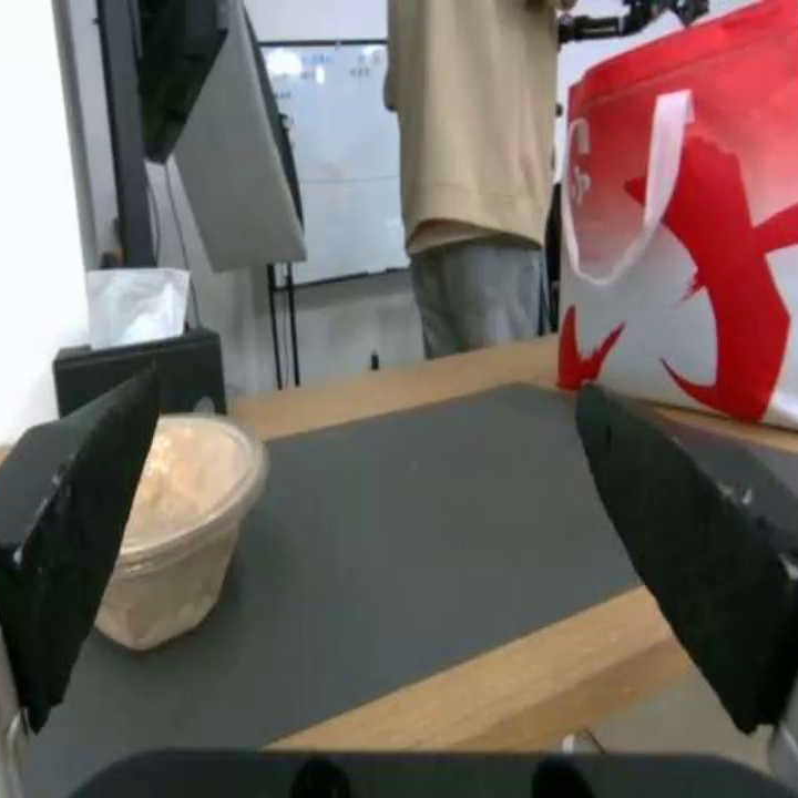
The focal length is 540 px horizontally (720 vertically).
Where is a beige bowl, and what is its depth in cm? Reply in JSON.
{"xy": [205, 469], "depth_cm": 41.1}
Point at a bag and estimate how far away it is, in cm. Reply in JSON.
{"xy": [712, 175], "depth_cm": 48.6}
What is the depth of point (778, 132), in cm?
46.1
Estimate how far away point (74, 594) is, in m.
0.09
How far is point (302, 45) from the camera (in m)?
3.01
